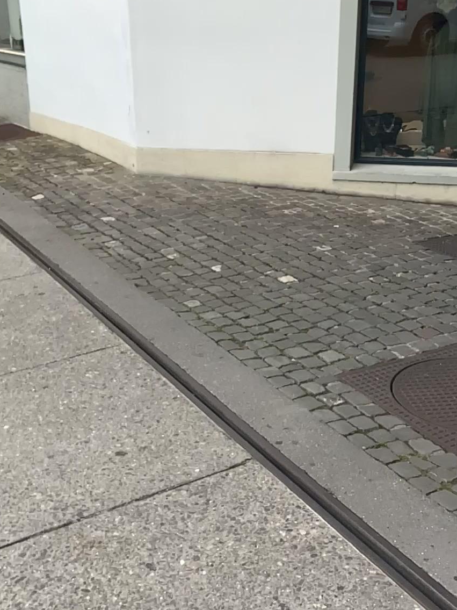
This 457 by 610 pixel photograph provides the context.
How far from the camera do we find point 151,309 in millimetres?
4147

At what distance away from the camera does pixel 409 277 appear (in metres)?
4.69

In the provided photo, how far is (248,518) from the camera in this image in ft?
8.54

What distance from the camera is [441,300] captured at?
4.36 metres

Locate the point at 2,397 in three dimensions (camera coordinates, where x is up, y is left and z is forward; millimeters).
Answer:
(-364, 886, 3355)

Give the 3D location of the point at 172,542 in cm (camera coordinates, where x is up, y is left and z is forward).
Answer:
(-70, 17, 250)

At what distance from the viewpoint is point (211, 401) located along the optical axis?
3.30 m

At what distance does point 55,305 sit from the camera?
4.21 metres

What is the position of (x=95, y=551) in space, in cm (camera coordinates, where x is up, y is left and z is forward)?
(-71, 39, 248)

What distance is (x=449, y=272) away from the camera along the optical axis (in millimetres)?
4760

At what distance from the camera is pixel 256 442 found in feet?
9.92

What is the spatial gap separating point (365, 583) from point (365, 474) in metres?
0.55

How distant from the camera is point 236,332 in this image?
12.8 ft
